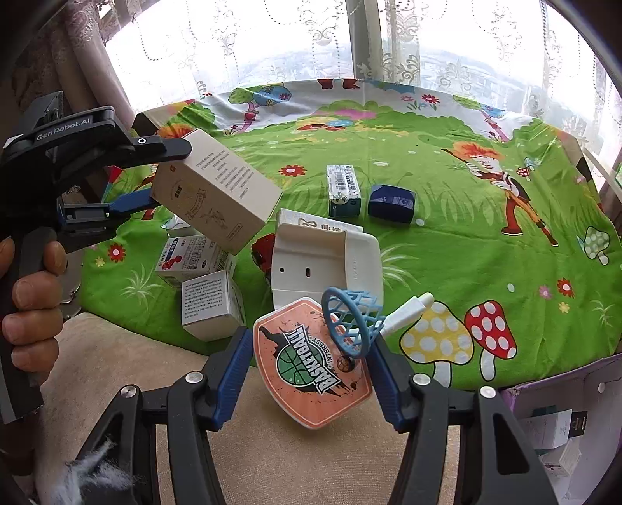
If I'm looking through this camera, how far away is the spot at pixel [337, 188]? In centimeters, please. -> 24.1 cm
Compute the depth of the spot at pixel [363, 407] in camera coordinates. In centimeters, please. -> 12.0 cm
does the spot at pixel [459, 382] exceed 33 cm in distance from the camera
Answer yes or no. -> no
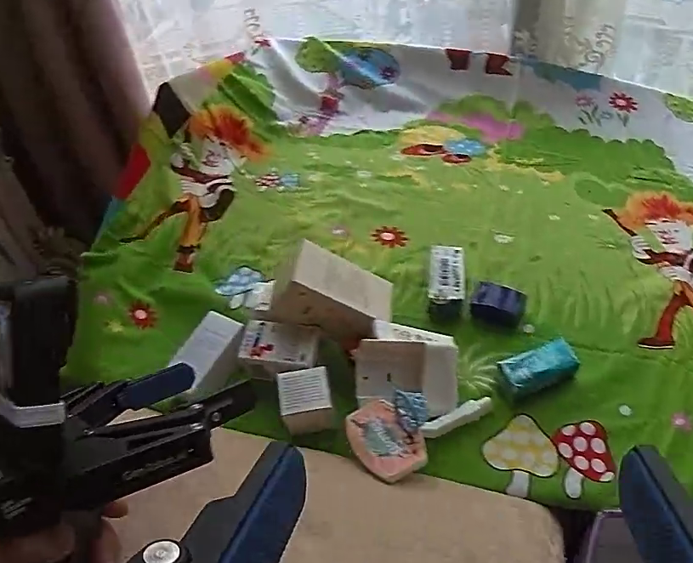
If I'm looking through this camera, how far away is the spot at pixel [524, 551]? In centimeters, please. -> 31.4 cm
Compute the depth of the spot at pixel [228, 365] in camera coordinates. In centimeters, please. -> 47.3 cm
does the spot at pixel [57, 163] exceed 200 cm in distance from the camera
Answer yes or no. -> no
